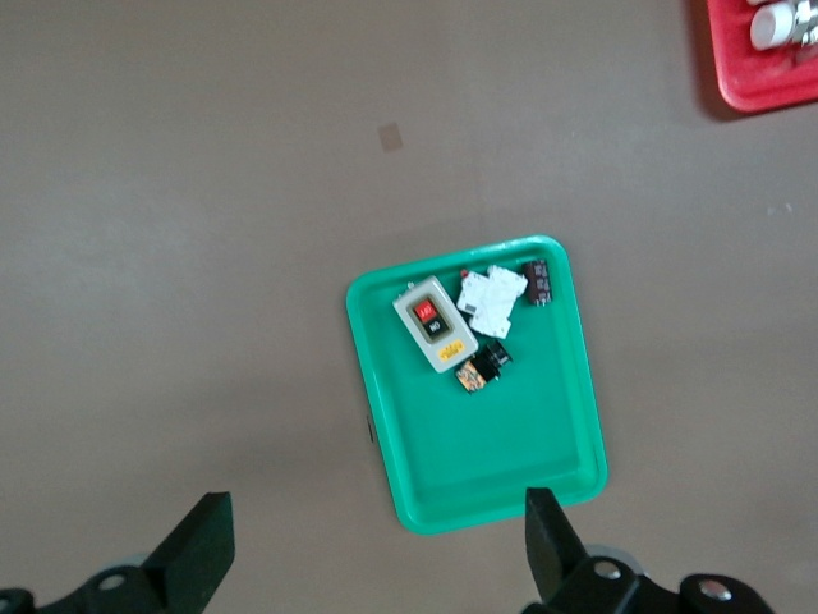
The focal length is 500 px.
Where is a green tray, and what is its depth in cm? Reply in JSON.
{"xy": [464, 453], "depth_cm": 62.4}
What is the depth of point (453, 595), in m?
0.650
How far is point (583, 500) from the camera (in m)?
0.600
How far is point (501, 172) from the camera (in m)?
0.585
